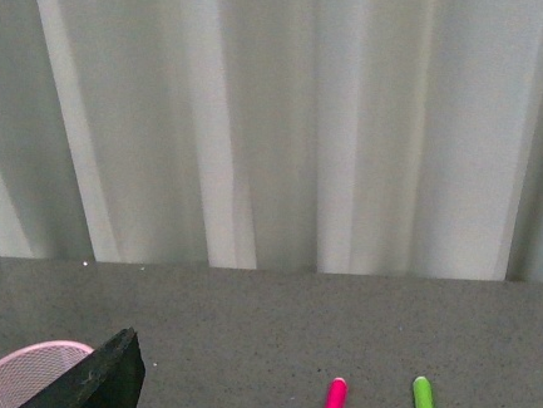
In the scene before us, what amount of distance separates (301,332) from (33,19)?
1.466 ft

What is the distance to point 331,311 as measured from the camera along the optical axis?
56.1 cm

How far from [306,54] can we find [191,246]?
0.306 metres

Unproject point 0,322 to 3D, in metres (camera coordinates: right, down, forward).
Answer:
(-0.307, 0.134, 0.572)

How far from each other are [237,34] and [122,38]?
12.9 cm

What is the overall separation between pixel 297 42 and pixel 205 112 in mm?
124

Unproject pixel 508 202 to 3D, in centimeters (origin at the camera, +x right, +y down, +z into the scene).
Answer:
(27.0, -0.2, 55.6)

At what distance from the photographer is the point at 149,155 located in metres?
0.622

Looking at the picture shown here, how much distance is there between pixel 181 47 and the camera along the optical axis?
55.7cm

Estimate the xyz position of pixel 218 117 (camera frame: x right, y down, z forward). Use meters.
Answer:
(-0.056, -0.093, 0.551)

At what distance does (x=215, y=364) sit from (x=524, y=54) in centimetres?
43.2

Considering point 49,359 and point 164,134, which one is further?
point 164,134

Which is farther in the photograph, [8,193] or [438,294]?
[8,193]

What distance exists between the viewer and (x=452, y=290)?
1.929ft

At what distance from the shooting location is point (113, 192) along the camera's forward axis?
24.59 inches

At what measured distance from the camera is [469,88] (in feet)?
1.702

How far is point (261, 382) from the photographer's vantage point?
470 millimetres

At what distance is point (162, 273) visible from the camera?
2.123 ft

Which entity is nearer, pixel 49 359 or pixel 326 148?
pixel 49 359

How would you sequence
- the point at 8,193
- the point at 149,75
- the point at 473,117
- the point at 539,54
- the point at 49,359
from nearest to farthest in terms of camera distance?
the point at 49,359 → the point at 539,54 → the point at 473,117 → the point at 149,75 → the point at 8,193

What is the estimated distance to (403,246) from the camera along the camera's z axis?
0.639 metres

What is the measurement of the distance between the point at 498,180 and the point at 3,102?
0.578 m

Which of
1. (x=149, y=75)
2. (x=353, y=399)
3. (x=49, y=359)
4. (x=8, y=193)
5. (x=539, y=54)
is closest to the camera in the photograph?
(x=49, y=359)
